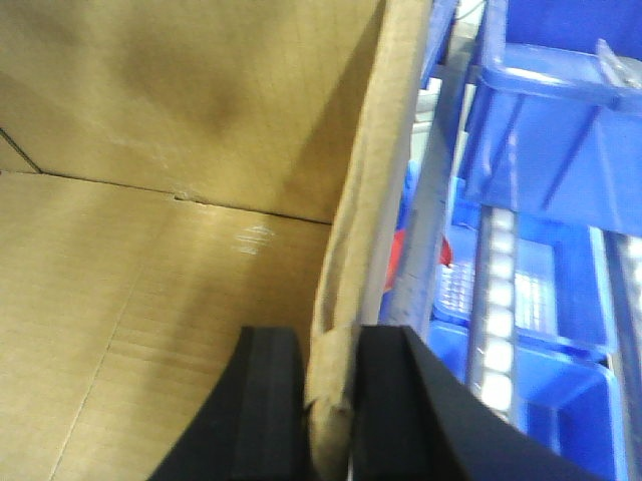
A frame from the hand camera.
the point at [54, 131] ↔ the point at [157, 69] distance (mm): 115
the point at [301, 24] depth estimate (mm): 208
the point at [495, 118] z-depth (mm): 469
